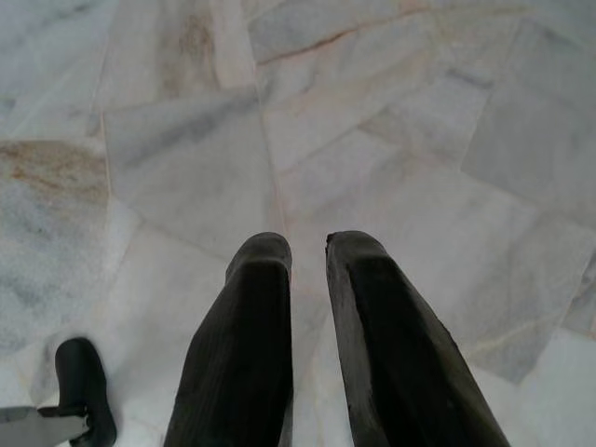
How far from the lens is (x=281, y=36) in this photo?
29.52 inches

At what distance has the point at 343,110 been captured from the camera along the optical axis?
2.386 feet

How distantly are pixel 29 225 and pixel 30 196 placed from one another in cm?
5.5

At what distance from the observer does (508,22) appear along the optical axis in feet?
2.64

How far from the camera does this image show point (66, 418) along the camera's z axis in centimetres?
53.4

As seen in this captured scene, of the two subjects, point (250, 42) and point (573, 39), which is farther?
point (573, 39)

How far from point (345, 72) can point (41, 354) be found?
751mm

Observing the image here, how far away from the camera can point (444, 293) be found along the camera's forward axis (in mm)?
683

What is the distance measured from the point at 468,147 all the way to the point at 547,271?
271mm

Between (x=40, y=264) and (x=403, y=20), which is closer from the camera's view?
(x=40, y=264)

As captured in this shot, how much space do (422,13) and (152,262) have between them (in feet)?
2.38

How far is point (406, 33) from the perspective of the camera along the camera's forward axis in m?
0.76

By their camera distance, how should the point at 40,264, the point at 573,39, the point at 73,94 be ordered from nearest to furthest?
1. the point at 40,264
2. the point at 73,94
3. the point at 573,39

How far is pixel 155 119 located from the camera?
718mm

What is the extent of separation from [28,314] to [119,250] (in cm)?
18.6

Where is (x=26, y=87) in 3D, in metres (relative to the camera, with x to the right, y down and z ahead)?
(-0.526, -0.257, 0.728)

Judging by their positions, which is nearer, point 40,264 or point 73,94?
point 40,264

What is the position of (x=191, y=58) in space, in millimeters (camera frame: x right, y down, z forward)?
(-210, -318, 741)

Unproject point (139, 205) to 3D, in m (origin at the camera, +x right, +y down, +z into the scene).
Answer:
(-0.289, -0.026, 0.687)

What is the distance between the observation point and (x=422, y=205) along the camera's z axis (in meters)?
0.70

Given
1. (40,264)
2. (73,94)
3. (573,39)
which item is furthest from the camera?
(573,39)

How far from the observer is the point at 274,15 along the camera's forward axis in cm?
75.8

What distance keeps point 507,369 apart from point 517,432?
4.09 inches
